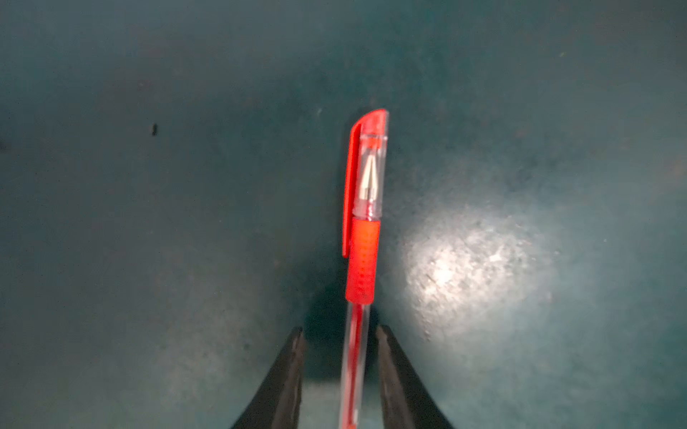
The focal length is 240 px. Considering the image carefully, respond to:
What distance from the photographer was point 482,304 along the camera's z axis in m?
0.10

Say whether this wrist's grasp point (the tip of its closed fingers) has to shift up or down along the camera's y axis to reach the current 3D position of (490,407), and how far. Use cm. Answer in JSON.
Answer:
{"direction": "down", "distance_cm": 2.7}

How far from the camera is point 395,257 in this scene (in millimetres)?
97

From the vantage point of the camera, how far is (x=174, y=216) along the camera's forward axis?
0.10 m

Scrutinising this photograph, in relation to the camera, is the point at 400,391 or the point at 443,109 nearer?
the point at 400,391

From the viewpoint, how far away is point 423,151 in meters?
0.09

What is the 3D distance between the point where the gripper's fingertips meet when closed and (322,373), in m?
0.02

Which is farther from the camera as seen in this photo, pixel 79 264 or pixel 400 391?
pixel 79 264

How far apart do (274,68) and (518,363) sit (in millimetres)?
148

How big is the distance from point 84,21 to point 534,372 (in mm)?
228

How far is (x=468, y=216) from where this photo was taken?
9.4 centimetres

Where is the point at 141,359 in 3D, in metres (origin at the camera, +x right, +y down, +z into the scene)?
(-0.091, 0.065, 0.110)

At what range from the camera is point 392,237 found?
0.10 metres

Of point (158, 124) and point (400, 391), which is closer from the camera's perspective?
point (400, 391)

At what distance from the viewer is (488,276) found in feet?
0.31

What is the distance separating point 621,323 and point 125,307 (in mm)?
206

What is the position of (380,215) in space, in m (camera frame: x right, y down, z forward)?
(0.015, 0.003, 0.089)

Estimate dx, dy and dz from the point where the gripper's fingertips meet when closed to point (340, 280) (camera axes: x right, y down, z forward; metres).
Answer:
(0.000, -0.022, 0.004)

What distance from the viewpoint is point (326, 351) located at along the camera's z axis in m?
0.10

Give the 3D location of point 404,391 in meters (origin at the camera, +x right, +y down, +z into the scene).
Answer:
(0.017, 0.046, 0.064)

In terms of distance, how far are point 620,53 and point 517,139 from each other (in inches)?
1.72

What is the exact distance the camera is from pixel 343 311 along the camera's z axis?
3.95 inches

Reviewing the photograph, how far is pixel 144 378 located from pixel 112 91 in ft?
0.39

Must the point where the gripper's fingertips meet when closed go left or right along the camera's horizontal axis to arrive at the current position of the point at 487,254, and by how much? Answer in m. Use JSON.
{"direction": "right", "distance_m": 0.058}
